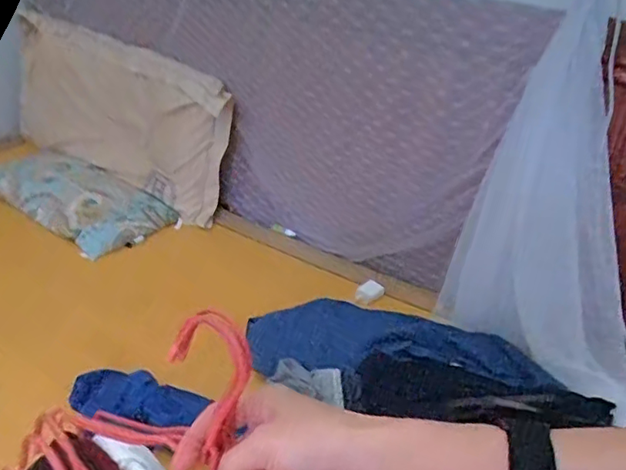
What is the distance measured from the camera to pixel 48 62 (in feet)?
4.584

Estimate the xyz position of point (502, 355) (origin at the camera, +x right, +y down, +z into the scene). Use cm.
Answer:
(32.8, 20.8, 98.1)

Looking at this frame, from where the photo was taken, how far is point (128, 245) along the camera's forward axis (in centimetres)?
126.8

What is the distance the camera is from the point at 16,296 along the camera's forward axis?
1177 mm

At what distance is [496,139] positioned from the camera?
36.25 inches

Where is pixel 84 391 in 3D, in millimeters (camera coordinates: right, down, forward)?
(-365, 250, 903)

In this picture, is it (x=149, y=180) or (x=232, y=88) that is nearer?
(x=232, y=88)

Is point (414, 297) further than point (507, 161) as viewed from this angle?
Yes

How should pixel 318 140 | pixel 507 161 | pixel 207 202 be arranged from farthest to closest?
pixel 207 202
pixel 318 140
pixel 507 161

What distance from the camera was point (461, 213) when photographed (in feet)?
3.424

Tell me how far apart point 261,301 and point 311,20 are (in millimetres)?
624

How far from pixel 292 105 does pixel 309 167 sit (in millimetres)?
130

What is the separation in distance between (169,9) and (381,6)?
1.719 ft

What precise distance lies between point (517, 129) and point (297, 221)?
1.697 ft

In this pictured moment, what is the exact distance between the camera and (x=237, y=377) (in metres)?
0.337

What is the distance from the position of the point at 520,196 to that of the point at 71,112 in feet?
3.579

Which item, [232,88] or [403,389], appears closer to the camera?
[403,389]

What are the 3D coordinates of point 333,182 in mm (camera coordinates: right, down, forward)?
(41, -104, 1108)

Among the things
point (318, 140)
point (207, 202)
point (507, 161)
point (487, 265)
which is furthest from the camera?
point (207, 202)

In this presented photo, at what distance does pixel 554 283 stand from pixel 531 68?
21.83 inches

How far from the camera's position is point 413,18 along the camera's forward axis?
82.2cm

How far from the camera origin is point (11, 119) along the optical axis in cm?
147.2

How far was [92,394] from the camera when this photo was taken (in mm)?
901
